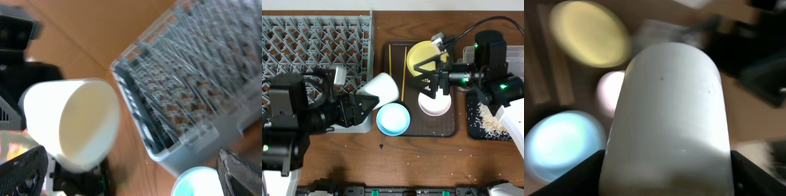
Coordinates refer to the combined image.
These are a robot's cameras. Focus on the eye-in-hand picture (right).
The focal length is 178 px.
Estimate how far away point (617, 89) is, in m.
0.470
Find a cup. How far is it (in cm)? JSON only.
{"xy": [669, 108], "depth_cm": 7.7}
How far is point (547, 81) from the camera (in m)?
0.356
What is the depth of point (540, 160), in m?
0.307
